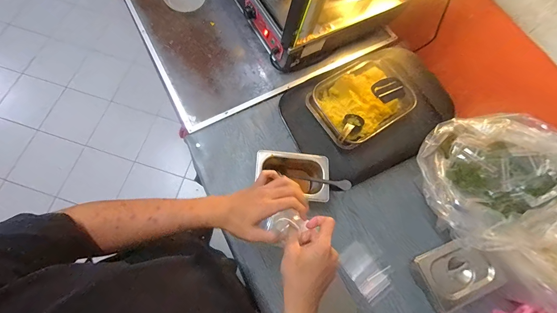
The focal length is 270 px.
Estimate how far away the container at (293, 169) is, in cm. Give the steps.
Endpoints: (255, 172), (329, 179)
Actual size ≈ 19.2 cm
Apparent size = √((329 - 255)² + (179 - 172)²) = 74 px
Distance = focal length × actual size / apparent size = 270 × 19.2 / 74 = 70.1 cm
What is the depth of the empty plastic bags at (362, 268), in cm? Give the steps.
Endpoints: (347, 246), (387, 291)
Actual size ≈ 15.0 cm
Apparent size = √((387 - 347)² + (291 - 246)²) = 60 px
Distance = focal length × actual size / apparent size = 270 × 15.0 / 60 = 67.5 cm
